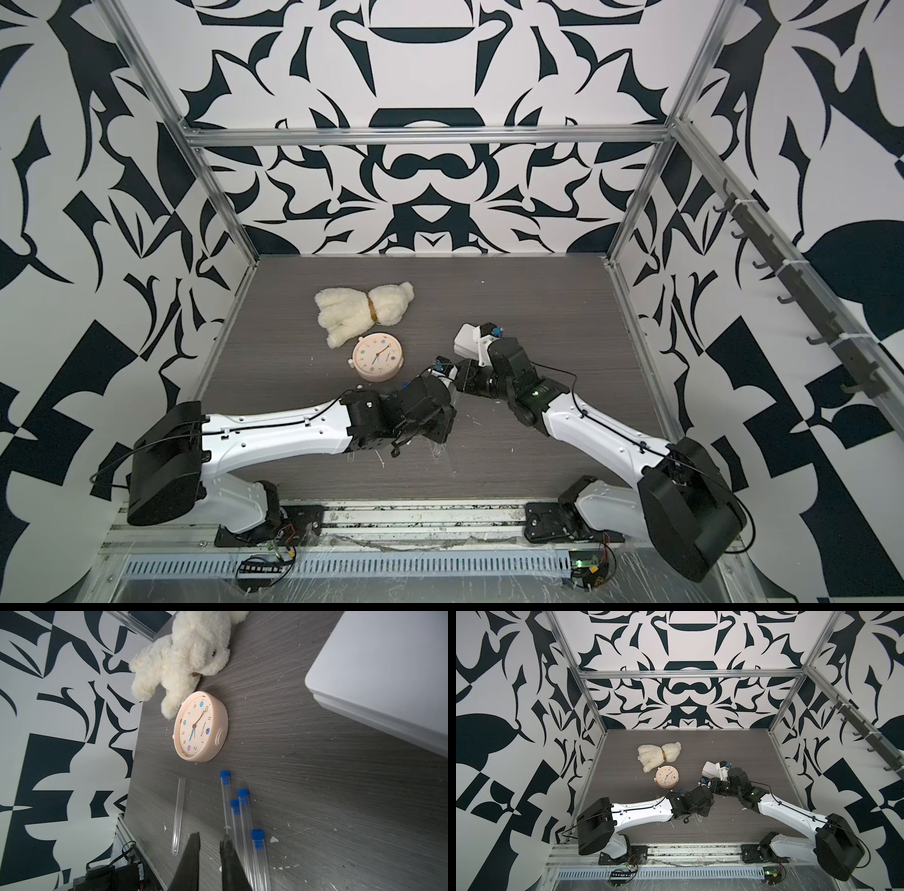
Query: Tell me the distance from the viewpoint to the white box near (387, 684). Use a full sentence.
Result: The z-distance from the camera to the white box near (387, 684) is 10.2 cm.
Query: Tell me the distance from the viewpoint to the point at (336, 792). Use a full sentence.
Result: The z-distance from the camera to the point at (336, 792) is 15.8 cm.
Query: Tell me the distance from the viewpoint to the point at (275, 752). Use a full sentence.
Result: The z-distance from the camera to the point at (275, 752) is 20.8 cm.
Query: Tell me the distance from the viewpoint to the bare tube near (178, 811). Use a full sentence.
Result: The z-distance from the camera to the bare tube near (178, 811) is 33.6 cm.
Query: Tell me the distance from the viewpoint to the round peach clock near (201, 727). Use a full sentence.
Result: The z-distance from the camera to the round peach clock near (201, 727) is 27.5 cm.
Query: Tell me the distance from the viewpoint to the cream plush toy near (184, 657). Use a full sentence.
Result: The z-distance from the camera to the cream plush toy near (184, 657) is 24.2 cm.
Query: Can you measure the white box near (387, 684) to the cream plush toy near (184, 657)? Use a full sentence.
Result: The cream plush toy near (184, 657) lies at a distance from the white box near (387, 684) of about 23.3 cm.
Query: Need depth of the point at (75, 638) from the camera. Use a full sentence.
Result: The range from the camera to the point at (75, 638) is 52.4 cm.
